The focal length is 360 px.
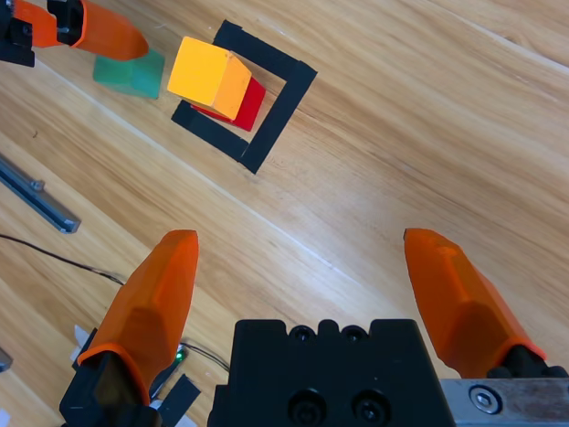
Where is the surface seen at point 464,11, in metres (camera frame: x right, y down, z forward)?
(0.138, -0.155, 0.273)

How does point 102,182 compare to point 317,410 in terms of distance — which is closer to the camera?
point 317,410

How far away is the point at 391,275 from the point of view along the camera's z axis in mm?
291

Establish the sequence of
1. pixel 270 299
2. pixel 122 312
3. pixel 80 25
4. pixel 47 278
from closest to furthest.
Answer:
pixel 122 312 → pixel 80 25 → pixel 270 299 → pixel 47 278

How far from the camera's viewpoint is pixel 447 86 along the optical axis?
10.92 inches

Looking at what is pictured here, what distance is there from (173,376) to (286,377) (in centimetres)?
32.5

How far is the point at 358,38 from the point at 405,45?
3.8 cm

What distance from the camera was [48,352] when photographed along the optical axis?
38.9cm

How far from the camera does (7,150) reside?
399mm

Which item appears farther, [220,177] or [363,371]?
[220,177]

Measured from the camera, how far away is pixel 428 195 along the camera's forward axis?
0.927ft

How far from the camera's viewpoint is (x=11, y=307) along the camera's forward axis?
40.2 cm

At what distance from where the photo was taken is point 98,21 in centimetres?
25.6

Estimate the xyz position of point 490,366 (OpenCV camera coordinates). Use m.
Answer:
(0.054, 0.040, 0.092)

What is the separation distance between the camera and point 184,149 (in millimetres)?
340

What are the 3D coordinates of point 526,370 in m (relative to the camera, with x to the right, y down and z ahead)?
(0.057, 0.037, 0.082)

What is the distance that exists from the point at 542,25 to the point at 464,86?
6.5 cm

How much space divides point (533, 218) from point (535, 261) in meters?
0.033

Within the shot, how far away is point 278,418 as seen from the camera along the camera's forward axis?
62mm

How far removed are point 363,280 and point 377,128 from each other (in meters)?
0.125

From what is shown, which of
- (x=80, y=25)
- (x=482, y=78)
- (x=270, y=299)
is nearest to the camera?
(x=80, y=25)

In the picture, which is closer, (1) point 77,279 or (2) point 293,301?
(2) point 293,301
